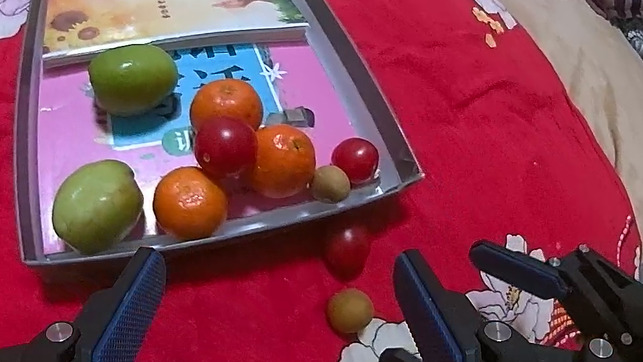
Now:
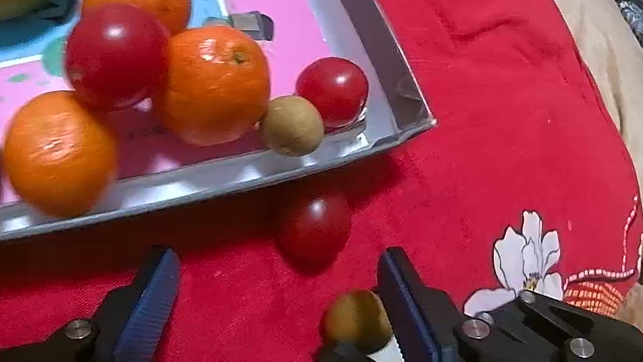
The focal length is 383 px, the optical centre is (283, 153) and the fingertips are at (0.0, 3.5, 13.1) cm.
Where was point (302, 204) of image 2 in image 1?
[338, 232]
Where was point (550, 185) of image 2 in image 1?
[535, 214]
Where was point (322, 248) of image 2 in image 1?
[352, 262]
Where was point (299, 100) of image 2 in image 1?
[334, 167]
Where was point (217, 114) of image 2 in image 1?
[285, 179]
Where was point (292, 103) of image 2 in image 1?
[329, 170]
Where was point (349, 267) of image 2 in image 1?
[371, 275]
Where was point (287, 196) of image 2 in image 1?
[328, 226]
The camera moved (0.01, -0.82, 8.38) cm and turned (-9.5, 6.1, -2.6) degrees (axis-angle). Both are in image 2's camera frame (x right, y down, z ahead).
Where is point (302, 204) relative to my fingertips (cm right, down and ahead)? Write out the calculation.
Match in image 1: (338, 232)
Lens distortion: too large to triangulate
Depth ≈ 13.6 cm
Right of the camera = (x - centre x) · depth / focal length = (302 - 283) · 13.6 / 383 = 0.7 cm
Down from the camera = (y - centre y) · depth / focal length = (204 - 153) · 13.6 / 383 = 1.8 cm
From the fingertips = (right, down, depth) - fingertips = (0.7, 1.8, 13.6) - (0.0, 3.5, 13.1) = (0.7, -1.7, 0.5) cm
Between the fingers? maybe
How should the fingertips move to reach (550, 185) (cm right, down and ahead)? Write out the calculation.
Match in image 1: (535, 214)
Lens distortion: significant, but it mostly cancels in the depth
Without the rotation = (535, 214) rotated by (9.5, -6.1, 2.6) degrees = (476, 158)
Parallax in x = 476 - 550 = -74 px
Pixels from centre = 476 - 283 = 193 px
Depth = (focal length · move right - pixels from centre · move ahead) / parallax = (383 · 0.01 - 193 · 8.38) / (-74) = (3.83 - 1617.34) / (-74) = -1613.51 / (-74) = 21.8 cm
Right of the camera ≈ 18.5 cm
Down from the camera ≈ 2.2 cm
From the fingertips = (right, down, depth) - fingertips = (18.5, 2.2, 21.8) - (0.0, 3.5, 13.1) = (18.5, -1.3, 8.7) cm
Between the fingers? no
